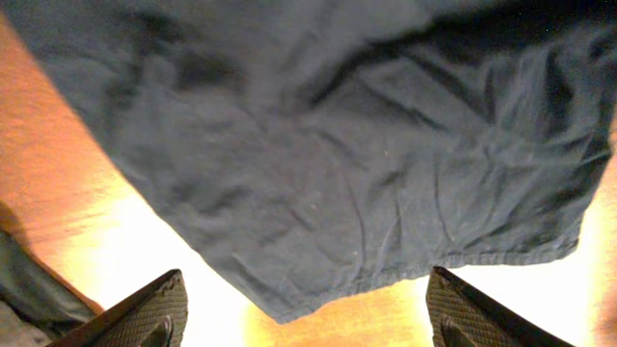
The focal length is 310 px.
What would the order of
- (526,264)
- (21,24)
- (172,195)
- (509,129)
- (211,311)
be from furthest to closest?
1. (211,311)
2. (526,264)
3. (172,195)
4. (509,129)
5. (21,24)

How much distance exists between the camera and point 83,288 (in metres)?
0.262

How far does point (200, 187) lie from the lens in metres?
0.211

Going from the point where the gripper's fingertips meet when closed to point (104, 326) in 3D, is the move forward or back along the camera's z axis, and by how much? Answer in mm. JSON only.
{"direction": "back", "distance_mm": 34}

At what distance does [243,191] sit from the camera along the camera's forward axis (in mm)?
213

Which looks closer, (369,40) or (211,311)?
(369,40)

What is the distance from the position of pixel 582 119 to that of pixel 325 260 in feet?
0.622

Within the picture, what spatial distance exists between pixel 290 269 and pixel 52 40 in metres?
0.205

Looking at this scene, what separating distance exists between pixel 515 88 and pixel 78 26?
23.7 centimetres

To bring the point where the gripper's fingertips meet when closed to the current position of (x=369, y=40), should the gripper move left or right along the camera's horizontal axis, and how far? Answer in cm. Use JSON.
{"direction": "right", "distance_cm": 3.2}

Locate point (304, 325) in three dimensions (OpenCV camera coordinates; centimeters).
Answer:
(-0.5, 14.4, 29.7)

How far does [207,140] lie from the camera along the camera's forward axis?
19.3 cm

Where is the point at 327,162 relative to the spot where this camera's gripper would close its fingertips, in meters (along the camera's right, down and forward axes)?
(0.012, -0.041, 0.102)

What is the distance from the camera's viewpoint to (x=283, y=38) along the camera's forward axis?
16.3 centimetres

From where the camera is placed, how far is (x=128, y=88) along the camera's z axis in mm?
175

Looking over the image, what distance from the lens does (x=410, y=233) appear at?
0.229m

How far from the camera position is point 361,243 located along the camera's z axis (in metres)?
0.234

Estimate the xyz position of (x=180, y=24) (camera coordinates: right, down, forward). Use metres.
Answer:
(-0.066, -0.076, 0.158)

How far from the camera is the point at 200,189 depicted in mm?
212

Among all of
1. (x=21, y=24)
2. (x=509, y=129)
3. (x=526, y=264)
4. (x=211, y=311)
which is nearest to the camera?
(x=21, y=24)

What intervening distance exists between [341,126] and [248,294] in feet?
0.523

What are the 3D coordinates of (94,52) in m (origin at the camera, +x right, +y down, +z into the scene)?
(-0.114, -0.065, 0.164)

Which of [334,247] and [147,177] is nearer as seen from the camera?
[147,177]

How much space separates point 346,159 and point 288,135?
1.53 inches

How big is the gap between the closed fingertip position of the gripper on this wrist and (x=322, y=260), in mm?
149

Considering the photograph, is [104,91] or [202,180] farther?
[202,180]

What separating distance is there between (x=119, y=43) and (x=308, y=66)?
10.0 centimetres
